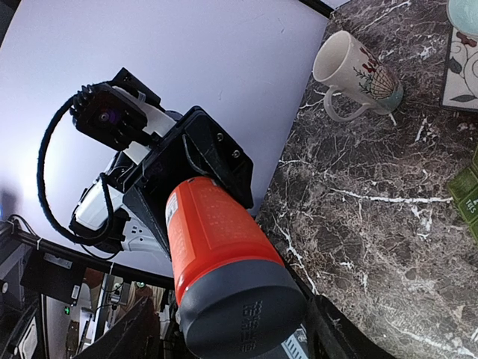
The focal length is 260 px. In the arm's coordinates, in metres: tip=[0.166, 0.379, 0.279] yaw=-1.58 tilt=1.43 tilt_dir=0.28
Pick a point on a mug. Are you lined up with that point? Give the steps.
Mug: at (346, 66)
Going straight down, the gripper lands at: (232, 310)
Offset right in the picture ≈ 0.071 m
Offset up in the picture ≈ 0.296 m
Picture right, in the arm's axes = (cos(yaw), sin(yaw)) = (cos(-1.58), sin(-1.58)) = (-0.009, -1.000)
Picture up, in the arm's axes = (-sin(yaw), cos(yaw)) = (1.000, -0.009)
Move = offset right · picture right + offset up · picture up = 0.071 · (-0.009, -1.000) + 0.296 · (1.000, -0.009) = (0.295, -0.074) m
New position = tip + move = (0.166, 0.379) + (0.295, -0.074) = (0.461, 0.305) m
Distance to move = √(0.295² + (-0.074)²) = 0.304 m
Lined up (within 0.02 m)? 0.304 ≥ 0.02, so no
